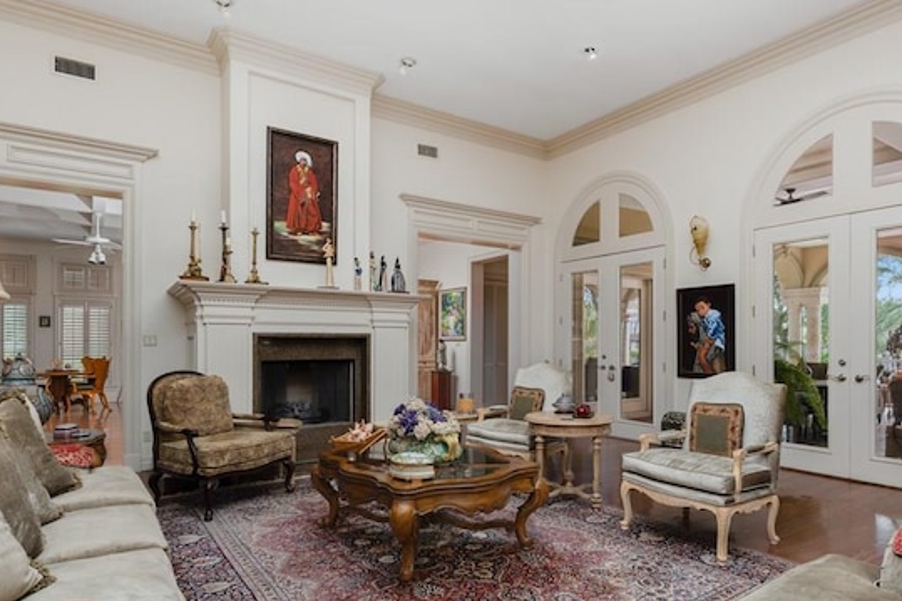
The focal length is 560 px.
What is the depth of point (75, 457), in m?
3.264
